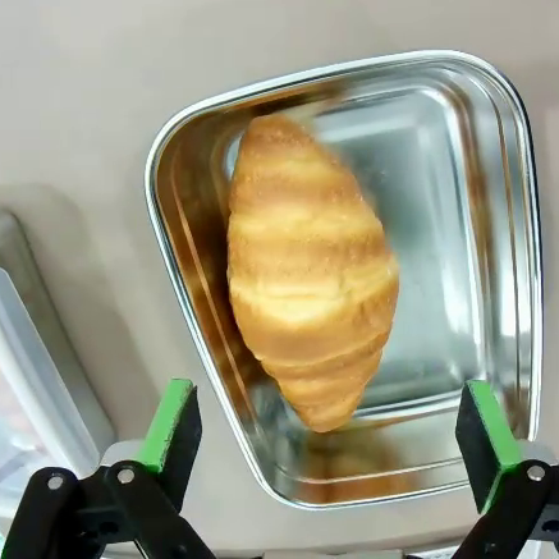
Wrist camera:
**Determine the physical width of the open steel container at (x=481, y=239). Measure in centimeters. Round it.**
Approximately 13 cm.

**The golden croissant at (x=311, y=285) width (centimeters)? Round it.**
Approximately 7 cm.

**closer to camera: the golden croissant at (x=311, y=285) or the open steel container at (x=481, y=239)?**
The golden croissant.

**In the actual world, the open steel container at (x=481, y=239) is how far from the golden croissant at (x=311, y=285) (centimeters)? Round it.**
Approximately 8 cm.

